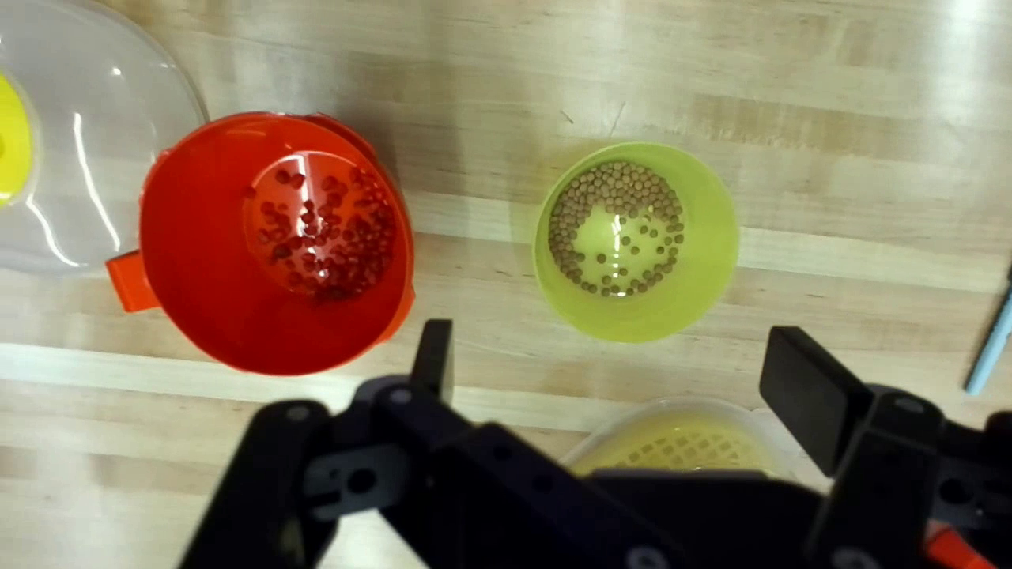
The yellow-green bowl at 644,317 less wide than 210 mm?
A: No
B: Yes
B
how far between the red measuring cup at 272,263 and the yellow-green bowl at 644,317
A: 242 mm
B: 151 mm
A
